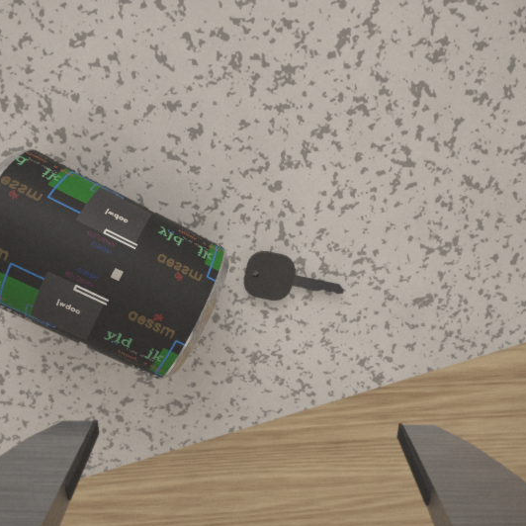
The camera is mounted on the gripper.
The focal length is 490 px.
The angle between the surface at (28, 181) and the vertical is 33°.
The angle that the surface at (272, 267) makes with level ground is 0°.
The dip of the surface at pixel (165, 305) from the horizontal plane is 21°.
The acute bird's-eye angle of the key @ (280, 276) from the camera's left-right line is 13°.
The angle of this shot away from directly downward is 20°.
